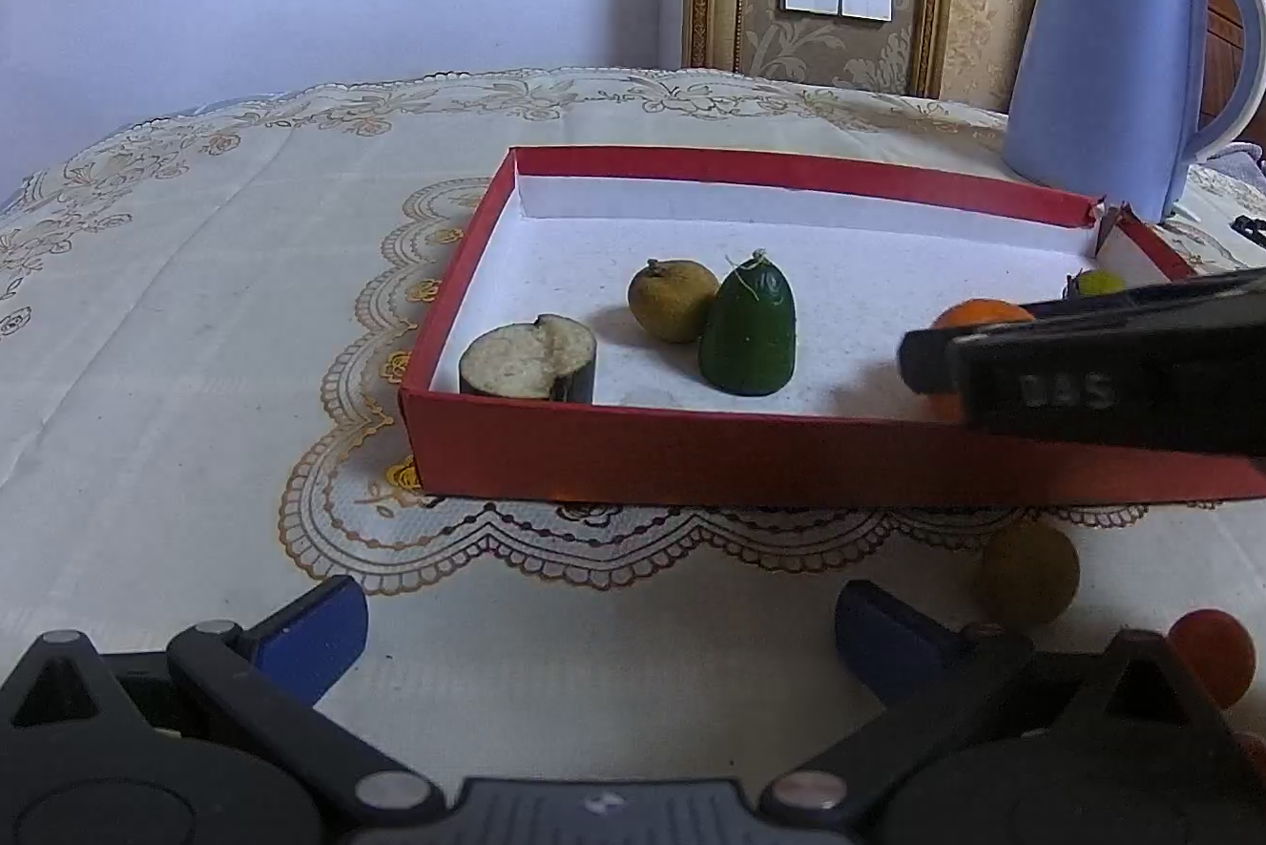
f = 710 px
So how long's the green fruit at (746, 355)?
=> 39 mm
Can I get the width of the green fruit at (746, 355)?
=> 26 mm
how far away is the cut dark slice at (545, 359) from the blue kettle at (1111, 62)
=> 449 mm
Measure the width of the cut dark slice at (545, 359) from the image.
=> 33 mm
